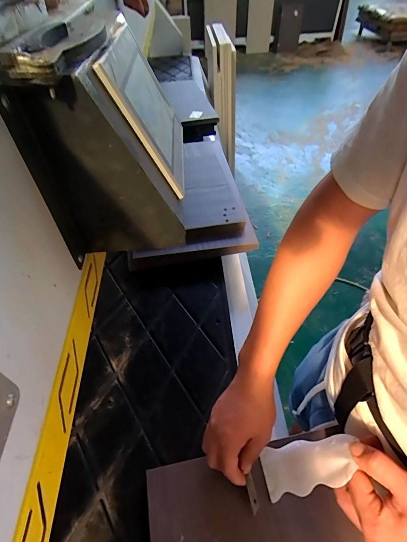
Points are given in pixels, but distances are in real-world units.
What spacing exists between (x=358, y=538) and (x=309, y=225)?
1.290 feet

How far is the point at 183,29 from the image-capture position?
2.21m

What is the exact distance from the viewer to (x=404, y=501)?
27.3cm

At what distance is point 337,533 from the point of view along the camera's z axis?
375 mm

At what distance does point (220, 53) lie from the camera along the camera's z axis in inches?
59.84

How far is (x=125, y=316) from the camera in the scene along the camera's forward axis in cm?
63.7

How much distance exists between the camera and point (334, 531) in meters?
0.38

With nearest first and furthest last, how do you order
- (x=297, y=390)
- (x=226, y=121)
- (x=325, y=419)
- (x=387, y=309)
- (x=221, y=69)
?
(x=387, y=309) → (x=325, y=419) → (x=297, y=390) → (x=221, y=69) → (x=226, y=121)

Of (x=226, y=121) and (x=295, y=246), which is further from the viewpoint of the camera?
(x=226, y=121)

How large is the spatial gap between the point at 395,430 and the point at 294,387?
16.13 inches

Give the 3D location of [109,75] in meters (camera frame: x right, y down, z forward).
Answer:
(-0.083, -0.172, 0.263)

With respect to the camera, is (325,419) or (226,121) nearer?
(325,419)

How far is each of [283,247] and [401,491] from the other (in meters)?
0.28

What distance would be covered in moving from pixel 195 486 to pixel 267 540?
0.11 meters

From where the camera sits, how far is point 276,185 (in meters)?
2.51

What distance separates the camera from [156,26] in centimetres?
168.9

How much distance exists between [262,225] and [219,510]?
1.93m

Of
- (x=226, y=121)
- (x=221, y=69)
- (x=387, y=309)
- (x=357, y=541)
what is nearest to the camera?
(x=387, y=309)

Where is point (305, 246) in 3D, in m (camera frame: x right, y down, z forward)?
(0.130, -0.031, 0.379)

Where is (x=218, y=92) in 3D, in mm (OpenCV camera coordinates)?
(83, -994, 1672)

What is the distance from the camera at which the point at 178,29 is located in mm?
2158

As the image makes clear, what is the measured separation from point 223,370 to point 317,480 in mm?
233

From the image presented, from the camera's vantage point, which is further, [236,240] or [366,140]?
[236,240]
